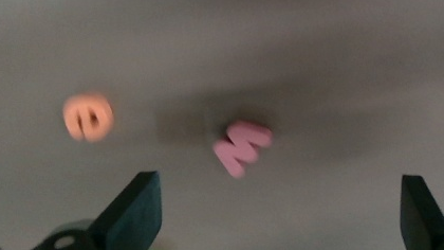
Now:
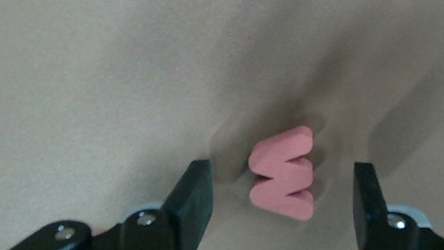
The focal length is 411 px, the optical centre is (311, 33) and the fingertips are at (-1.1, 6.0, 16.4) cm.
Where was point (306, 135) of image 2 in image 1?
[267, 135]
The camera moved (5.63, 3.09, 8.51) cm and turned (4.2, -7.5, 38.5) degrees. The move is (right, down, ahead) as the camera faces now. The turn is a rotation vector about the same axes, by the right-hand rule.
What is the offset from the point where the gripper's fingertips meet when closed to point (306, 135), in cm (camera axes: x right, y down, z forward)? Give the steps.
In image 1: (267, 135)
Lens distortion: small
Without the rotation = (267, 135) rotated by (-4.2, 7.5, -38.5) degrees = (402, 154)
Disparity in x = 402 - 306 = 96 px
Pixels from centre = 402 - 311 = 91 px
Depth = (focal length * move right - pixels from centre * move ahead) / disparity = (411 * 5.63 - 91 * 8.51) / 96 = (2313.93 - 774.41) / 96 = 1539.52 / 96 = 16.0 cm
Right of the camera = (x - centre x) * depth / focal length = (306 - 311) * 16.0 / 411 = -0.2 cm
Down from the camera = (y - centre y) * depth / focal length = (135 - 33) * 16.0 / 411 = 4.0 cm
Offset = (right, down, depth) - fingertips = (-0.2, 4.0, 16.0) - (-1.1, 6.0, 16.4) = (0.9, -2.0, -0.4) cm
Between the fingers? no
